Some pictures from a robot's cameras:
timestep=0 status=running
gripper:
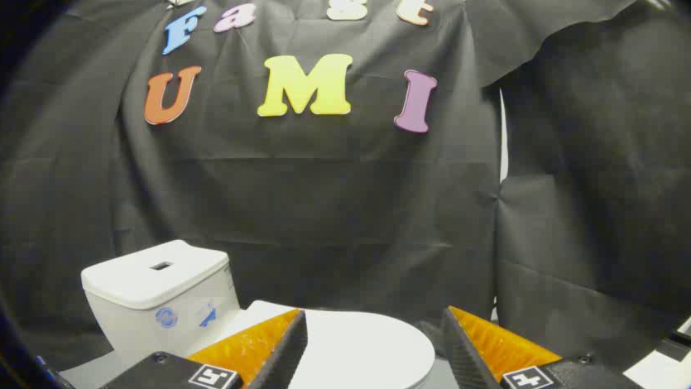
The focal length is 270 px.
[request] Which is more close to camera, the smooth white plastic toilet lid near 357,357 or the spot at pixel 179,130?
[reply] the smooth white plastic toilet lid near 357,357
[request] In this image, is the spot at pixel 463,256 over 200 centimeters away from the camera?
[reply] no
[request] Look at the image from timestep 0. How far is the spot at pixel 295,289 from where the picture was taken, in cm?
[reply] about 113 centimeters
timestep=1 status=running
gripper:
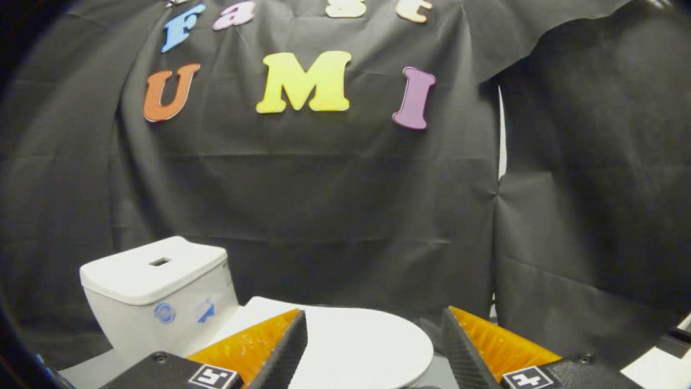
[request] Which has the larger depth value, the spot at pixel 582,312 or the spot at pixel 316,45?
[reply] the spot at pixel 316,45
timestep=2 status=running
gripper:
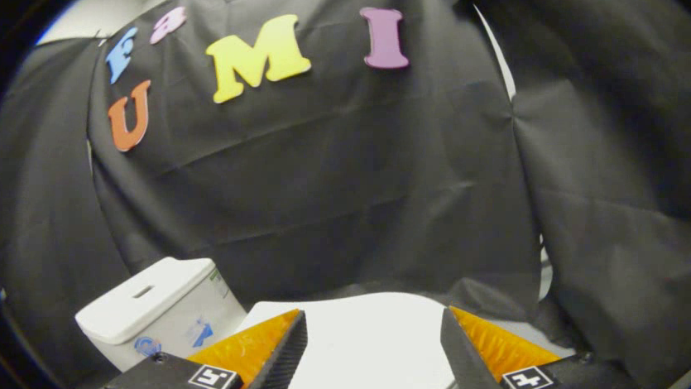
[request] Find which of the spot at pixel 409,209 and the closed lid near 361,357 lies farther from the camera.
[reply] the spot at pixel 409,209
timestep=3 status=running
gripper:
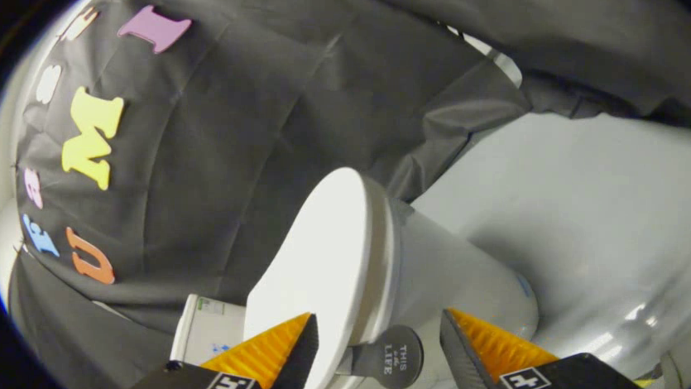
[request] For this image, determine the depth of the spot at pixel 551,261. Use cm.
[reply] about 40 centimeters
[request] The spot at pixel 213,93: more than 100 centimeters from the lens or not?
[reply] no
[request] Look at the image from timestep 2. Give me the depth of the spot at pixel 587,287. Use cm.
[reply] about 48 centimeters
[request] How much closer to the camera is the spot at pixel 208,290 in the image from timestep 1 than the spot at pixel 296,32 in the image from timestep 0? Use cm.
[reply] 53 centimeters
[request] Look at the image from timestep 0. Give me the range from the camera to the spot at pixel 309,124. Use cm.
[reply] about 106 centimeters
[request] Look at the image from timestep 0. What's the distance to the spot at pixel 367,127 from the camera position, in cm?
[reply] about 106 centimeters
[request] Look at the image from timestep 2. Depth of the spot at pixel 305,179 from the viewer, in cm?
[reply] about 98 centimeters
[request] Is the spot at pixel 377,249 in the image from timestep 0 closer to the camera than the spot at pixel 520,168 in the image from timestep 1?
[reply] no
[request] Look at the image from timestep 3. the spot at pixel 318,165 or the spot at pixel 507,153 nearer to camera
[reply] the spot at pixel 507,153
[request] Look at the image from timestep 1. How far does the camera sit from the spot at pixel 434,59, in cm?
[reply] about 101 centimeters
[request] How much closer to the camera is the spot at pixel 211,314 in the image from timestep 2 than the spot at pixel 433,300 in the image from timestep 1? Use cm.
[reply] 63 centimeters
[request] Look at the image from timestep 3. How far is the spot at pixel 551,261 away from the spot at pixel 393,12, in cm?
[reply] about 84 centimeters
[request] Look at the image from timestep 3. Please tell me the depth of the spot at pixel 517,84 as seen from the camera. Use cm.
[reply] about 71 centimeters
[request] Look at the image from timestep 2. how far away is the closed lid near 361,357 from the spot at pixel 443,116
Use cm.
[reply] about 87 centimeters
